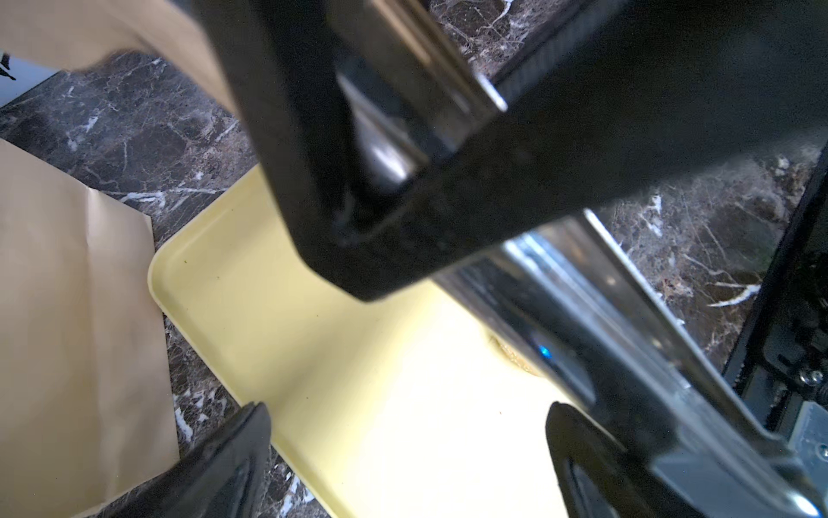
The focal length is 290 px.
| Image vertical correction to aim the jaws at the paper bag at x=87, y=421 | down |
